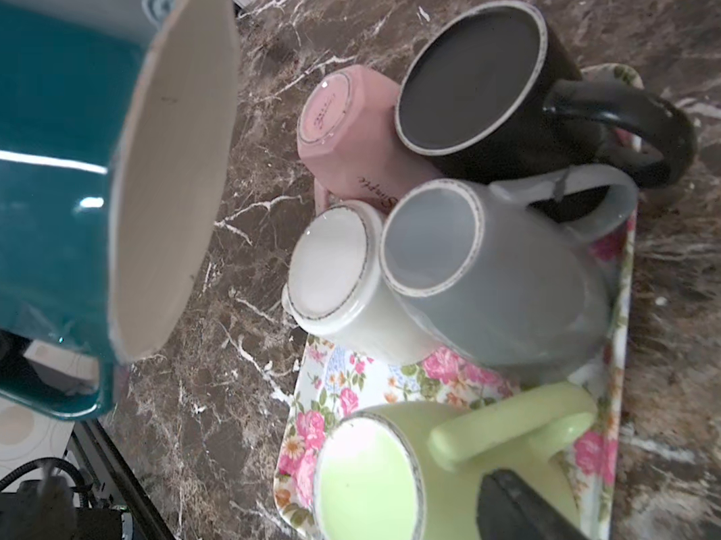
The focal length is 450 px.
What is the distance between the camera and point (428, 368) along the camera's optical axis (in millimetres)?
309

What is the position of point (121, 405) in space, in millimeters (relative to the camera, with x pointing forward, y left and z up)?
(616, 344, -183)

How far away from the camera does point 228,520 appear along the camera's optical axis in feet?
1.294

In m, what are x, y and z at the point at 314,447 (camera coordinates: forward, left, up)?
(0.354, 0.037, -0.126)

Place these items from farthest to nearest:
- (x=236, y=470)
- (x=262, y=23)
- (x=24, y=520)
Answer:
1. (x=262, y=23)
2. (x=236, y=470)
3. (x=24, y=520)

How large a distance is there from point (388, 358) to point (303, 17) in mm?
481

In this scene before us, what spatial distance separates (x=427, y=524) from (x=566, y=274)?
0.393 feet

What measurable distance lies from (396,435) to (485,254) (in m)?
0.075

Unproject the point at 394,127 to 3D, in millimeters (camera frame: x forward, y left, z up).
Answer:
(272, -19, 80)

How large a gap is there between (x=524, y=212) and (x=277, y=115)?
0.426 metres

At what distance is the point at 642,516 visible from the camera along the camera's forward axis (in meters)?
0.225

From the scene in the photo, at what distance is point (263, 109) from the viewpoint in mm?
590

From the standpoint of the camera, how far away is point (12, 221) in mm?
69

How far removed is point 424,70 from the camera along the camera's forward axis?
25.2 centimetres

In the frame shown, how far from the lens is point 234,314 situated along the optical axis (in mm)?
485

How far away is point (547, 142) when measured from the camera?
0.218 meters

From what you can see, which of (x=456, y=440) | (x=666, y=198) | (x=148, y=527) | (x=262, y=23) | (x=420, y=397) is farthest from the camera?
(x=262, y=23)

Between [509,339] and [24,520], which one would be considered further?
[509,339]

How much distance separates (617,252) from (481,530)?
19.2 centimetres

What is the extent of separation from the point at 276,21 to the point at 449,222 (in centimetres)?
57.9

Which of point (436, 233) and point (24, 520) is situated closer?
point (24, 520)

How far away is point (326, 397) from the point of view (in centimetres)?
35.8

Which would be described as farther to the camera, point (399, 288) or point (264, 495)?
point (264, 495)
